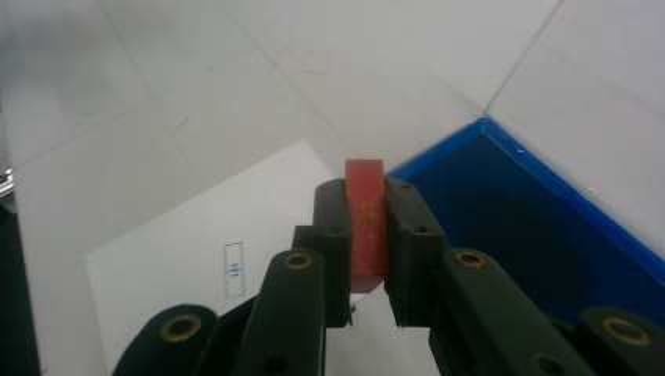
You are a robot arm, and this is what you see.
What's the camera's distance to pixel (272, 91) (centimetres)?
about 25.0 centimetres
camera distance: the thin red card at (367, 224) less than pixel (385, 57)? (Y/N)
Y
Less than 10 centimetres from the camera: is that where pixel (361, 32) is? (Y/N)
N
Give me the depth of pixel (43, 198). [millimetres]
about 222 millimetres
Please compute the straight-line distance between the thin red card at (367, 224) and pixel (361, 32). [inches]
about 8.9 inches
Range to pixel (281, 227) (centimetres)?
about 19.4 centimetres
